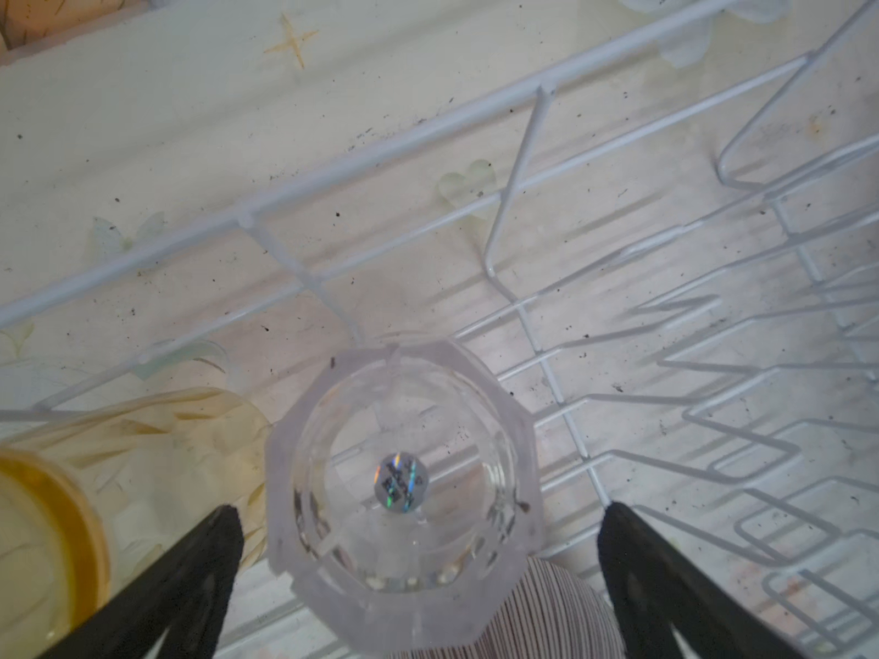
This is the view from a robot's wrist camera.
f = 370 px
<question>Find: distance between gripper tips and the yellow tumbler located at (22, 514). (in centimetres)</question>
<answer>9.0 cm</answer>
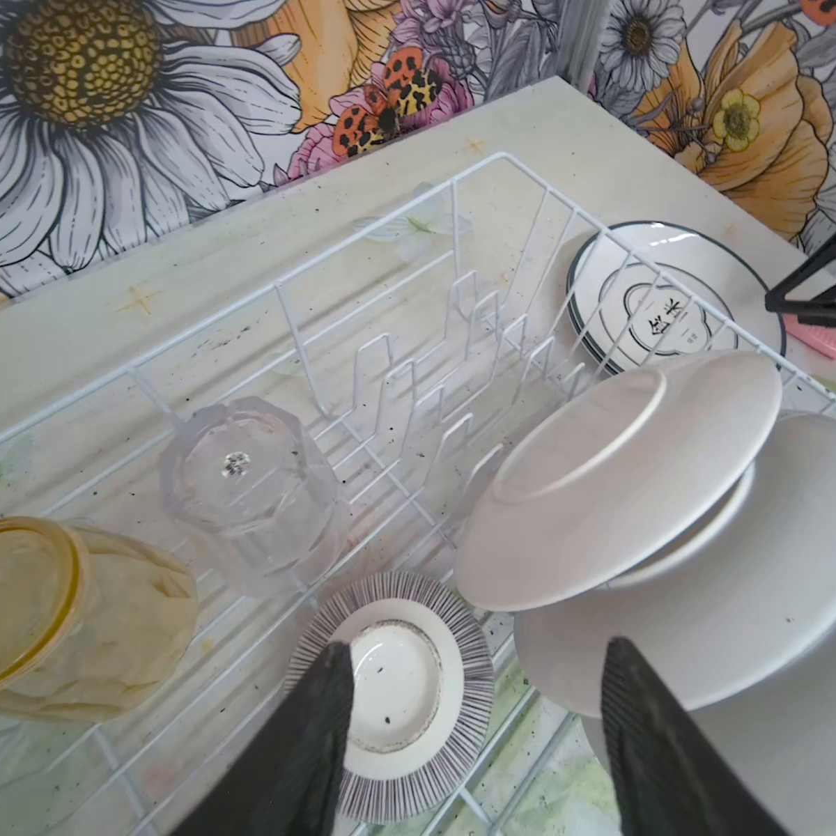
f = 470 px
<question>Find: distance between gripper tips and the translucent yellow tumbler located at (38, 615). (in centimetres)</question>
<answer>19.3 cm</answer>
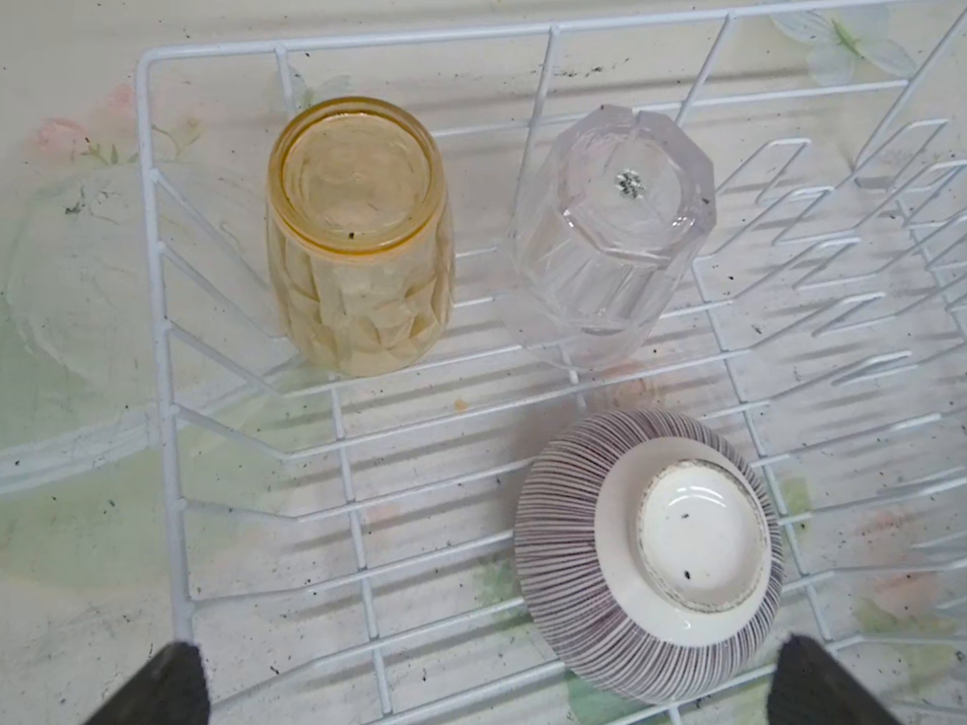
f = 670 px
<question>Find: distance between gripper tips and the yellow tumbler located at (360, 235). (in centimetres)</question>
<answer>15.7 cm</answer>
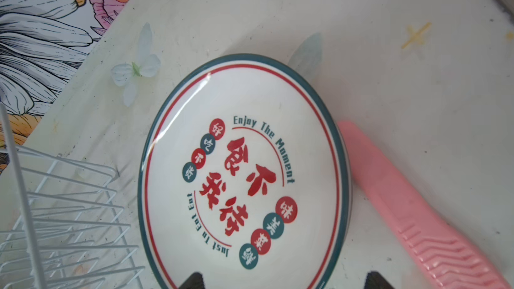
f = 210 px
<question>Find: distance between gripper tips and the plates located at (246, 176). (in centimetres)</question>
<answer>9.7 cm</answer>
